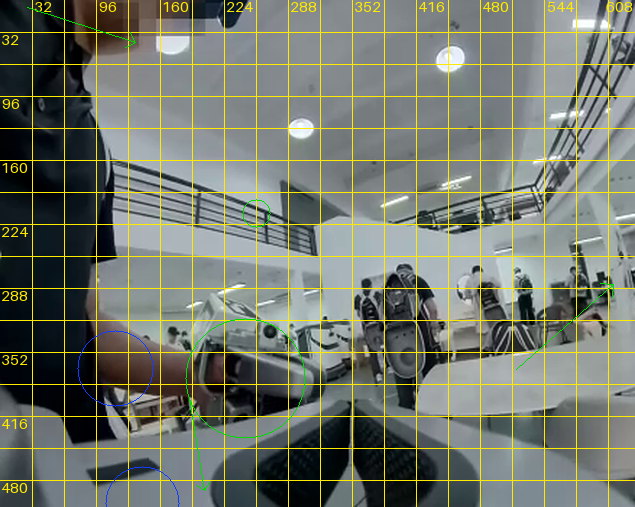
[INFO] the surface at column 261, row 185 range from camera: 5.4 metres
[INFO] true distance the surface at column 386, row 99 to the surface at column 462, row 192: 5.1 metres
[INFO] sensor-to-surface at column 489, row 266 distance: 3.4 metres
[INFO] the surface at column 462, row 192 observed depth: 7.6 metres
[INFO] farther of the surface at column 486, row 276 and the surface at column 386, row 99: the surface at column 386, row 99
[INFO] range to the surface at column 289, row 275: 5.1 metres
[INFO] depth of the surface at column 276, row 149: 5.9 metres
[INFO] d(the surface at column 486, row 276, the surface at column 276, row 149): 5.8 metres
